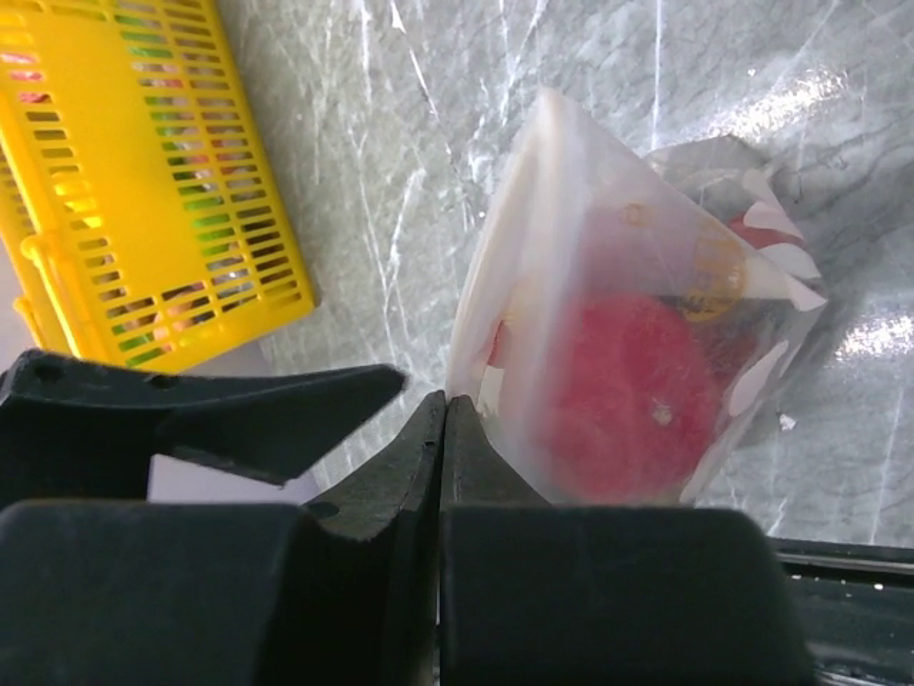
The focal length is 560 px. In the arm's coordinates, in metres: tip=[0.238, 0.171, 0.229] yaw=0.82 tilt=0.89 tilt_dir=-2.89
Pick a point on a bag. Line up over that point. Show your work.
Bag: at (630, 322)
Spot straight below the gripper: (491, 388)
Error right in the picture ≈ 0.017 m
Error up in the picture ≈ 0.013 m
Picture right, in the arm's axes = (cos(yaw), sin(yaw)) = (cos(0.82), sin(0.82)) = (0.682, 0.731)
Picture up, in the arm's axes = (-sin(yaw), cos(yaw)) = (-0.731, 0.682)
Move = error right × picture right + error up × picture up = 0.017 × (0.682, 0.731) + 0.013 × (-0.731, 0.682) = (0.002, 0.021) m
Target = tip + move = (0.238, 0.171) + (0.002, 0.021) = (0.240, 0.192) m
Distance to move = √(0.002² + 0.021²) = 0.021 m
Lined up already (within 0.02 m)? 0.021 ≥ 0.02, so no
